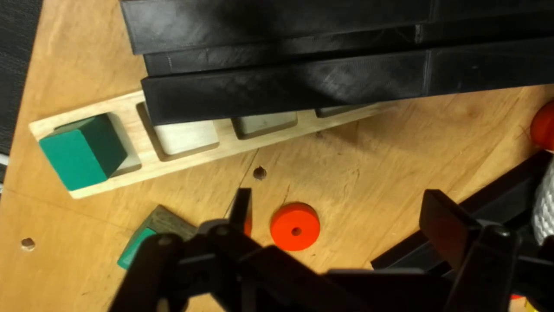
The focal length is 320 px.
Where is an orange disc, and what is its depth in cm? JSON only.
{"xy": [295, 221], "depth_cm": 22.8}
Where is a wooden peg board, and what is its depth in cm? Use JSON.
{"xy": [149, 141], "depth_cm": 19.3}
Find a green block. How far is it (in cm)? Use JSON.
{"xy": [83, 150], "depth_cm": 17.0}
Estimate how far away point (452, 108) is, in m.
0.214
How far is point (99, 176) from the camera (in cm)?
17.6
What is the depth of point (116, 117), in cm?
19.8
